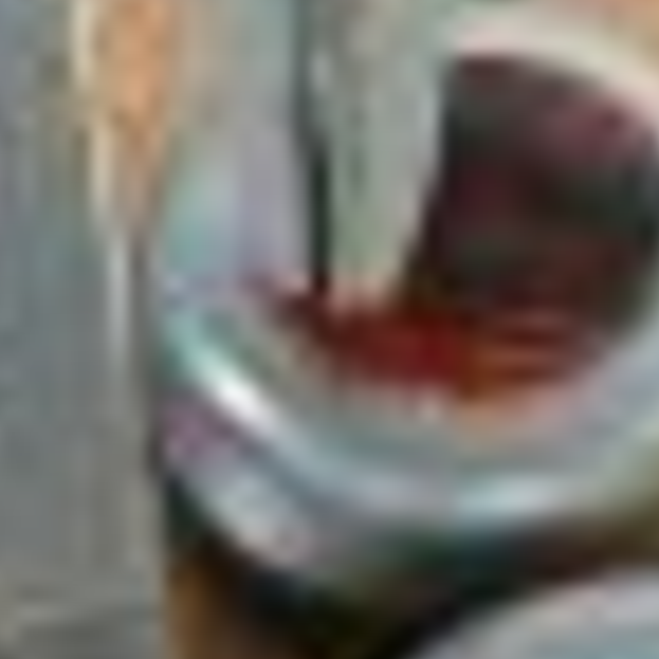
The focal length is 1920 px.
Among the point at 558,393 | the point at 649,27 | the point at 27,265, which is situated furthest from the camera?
the point at 27,265

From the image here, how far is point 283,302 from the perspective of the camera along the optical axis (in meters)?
0.186

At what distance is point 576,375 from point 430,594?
0.025m

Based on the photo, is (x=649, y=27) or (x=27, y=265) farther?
(x=27, y=265)

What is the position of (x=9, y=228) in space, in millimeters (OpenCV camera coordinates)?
(-213, -68, 1288)

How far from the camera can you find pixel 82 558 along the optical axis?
5.181ft

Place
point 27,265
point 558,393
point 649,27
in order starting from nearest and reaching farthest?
point 558,393 < point 649,27 < point 27,265

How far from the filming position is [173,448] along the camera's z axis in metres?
0.198

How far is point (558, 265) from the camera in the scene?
0.186 metres

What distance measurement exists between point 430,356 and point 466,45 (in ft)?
0.133

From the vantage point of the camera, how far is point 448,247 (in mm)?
187

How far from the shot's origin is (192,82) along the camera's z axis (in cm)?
25.8

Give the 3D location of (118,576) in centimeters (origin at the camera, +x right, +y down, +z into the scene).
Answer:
(-17.2, 20.2, 161.2)

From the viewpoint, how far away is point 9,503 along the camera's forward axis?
150.5 cm

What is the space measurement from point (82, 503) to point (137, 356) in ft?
4.419

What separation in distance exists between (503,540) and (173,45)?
107 mm

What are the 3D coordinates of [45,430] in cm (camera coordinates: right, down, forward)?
(-21.1, 7.4, 145.3)

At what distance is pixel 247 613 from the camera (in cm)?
20.4

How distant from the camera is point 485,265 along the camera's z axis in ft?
0.610

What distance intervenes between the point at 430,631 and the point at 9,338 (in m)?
1.202

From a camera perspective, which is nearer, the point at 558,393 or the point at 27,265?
the point at 558,393
